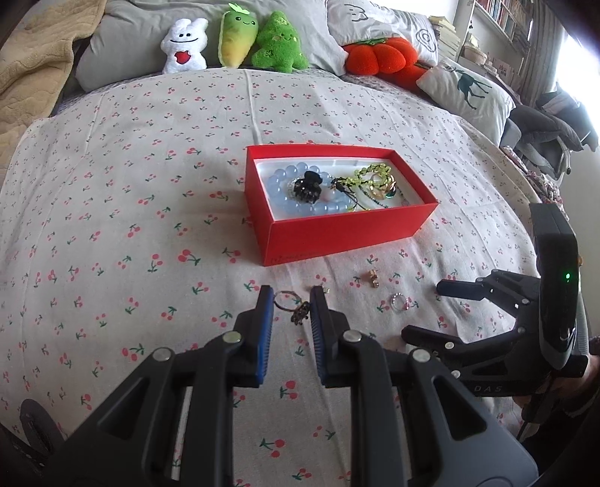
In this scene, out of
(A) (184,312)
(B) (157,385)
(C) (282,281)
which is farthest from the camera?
(C) (282,281)

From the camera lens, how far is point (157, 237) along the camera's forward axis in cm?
17.8

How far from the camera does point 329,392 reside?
0.425ft

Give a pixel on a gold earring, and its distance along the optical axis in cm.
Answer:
[372,278], 19.6 cm

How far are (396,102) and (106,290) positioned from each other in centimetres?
66.9

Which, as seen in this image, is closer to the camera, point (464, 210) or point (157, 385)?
point (157, 385)

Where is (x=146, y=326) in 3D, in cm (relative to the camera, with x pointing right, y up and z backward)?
(-10.4, -6.5, -13.4)

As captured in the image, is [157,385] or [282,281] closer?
[157,385]

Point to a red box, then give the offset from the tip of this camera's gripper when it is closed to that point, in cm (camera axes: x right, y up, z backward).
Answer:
(338, 236), offset (3.9, 3.4, -5.5)

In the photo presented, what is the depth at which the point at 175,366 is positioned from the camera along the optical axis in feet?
0.203

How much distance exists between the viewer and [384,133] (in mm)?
395

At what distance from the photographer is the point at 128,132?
267mm

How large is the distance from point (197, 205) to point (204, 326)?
115mm

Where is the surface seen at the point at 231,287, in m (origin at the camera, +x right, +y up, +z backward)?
(-0.044, -0.039, -0.167)

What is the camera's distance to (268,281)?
0.587 ft

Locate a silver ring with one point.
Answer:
(398, 302)

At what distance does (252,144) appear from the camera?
0.279 meters

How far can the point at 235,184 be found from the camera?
0.236m

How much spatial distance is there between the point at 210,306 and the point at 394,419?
0.465ft

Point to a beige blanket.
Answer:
(30, 75)

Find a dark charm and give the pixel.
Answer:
(299, 312)

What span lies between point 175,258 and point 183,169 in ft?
0.391
